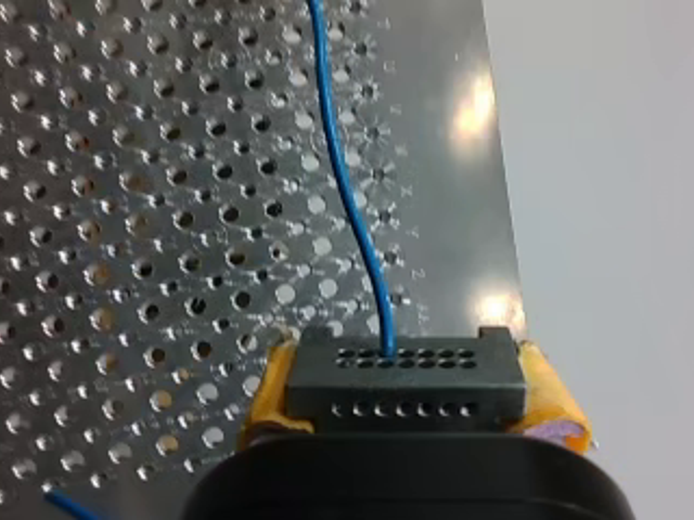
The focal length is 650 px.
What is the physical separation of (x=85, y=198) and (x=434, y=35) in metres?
0.177

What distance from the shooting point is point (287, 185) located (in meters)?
0.306

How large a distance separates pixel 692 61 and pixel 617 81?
1.71 inches

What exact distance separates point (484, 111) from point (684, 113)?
10.9 centimetres

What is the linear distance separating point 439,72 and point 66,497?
0.837ft

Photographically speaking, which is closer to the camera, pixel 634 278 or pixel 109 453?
pixel 109 453

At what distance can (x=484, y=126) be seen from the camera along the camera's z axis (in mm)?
313

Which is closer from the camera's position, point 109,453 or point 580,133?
point 109,453

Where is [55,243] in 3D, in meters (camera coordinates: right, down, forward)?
(-0.127, -0.007, 0.297)

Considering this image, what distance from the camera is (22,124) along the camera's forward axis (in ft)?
0.981

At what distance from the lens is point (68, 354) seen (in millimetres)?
295

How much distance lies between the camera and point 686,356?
32.9cm

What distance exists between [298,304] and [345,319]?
23 millimetres

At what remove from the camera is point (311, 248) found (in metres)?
0.304

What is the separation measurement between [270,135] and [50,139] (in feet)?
0.309

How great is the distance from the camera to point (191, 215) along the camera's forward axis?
303 mm

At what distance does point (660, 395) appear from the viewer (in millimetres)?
328

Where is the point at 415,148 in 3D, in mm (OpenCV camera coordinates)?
(33, -53, 310)

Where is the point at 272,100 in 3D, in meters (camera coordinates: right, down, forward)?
(-0.034, -0.073, 0.306)

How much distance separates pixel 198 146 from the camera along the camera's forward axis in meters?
0.304

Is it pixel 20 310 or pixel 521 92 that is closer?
pixel 20 310
